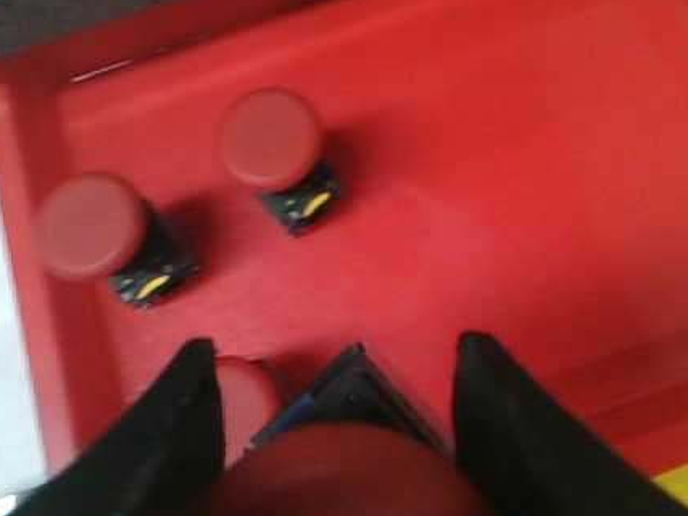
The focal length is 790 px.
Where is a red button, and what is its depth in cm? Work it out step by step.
Position in the image: (269, 136)
Edge pixels: (219, 140), (321, 140)
Apparent size = 321 − 219 = 102 px
Real size ≈ 3.5 cm
Depth = focal length × real size ÷ apparent size = 790 × 3.5 ÷ 102 = 27.1 cm
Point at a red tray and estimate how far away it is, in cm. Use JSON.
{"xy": [592, 142], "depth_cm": 34.2}
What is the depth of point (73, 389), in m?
0.302
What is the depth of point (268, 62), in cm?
36.5
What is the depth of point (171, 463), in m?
0.082
